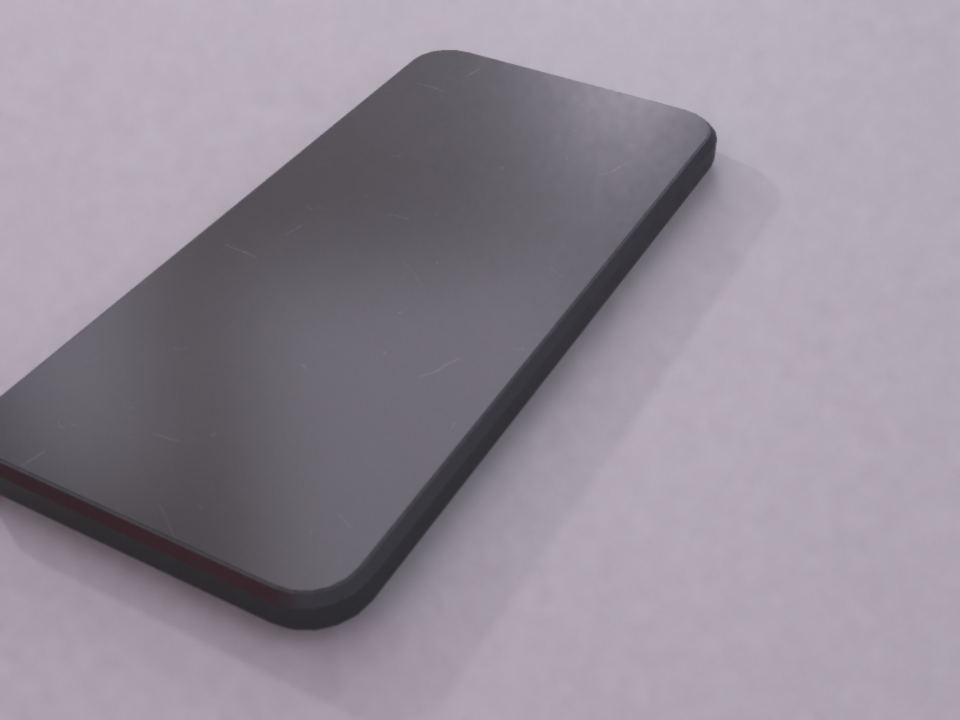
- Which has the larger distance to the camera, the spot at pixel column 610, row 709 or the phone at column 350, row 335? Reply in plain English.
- The phone at column 350, row 335 is farther.
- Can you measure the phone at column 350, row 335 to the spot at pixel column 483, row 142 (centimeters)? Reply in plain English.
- About 7.0cm apart.
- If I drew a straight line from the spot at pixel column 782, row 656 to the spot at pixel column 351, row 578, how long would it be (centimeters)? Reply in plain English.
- It's about 6.4cm.
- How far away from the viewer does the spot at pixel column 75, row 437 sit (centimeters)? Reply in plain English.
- Maybe 22.1cm.
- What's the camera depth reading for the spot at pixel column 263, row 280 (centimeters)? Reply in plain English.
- The spot at pixel column 263, row 280 sits about 25.3cm away.
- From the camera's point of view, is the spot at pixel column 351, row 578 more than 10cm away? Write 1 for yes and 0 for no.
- 1
